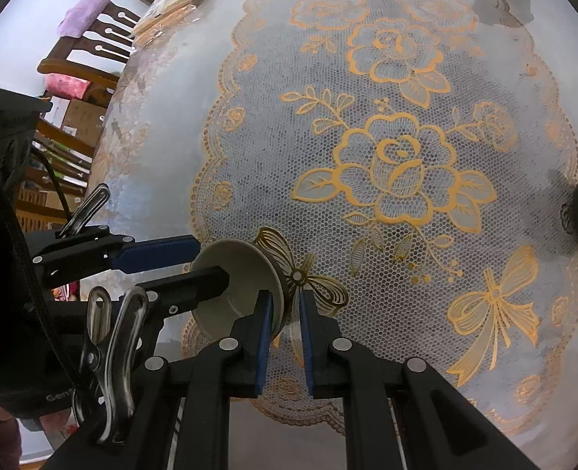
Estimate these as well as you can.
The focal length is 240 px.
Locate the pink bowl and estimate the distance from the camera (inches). I can't see the pink bowl here.
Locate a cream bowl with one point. (237, 282)
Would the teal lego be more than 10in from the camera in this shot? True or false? The camera can't see the teal lego from here.
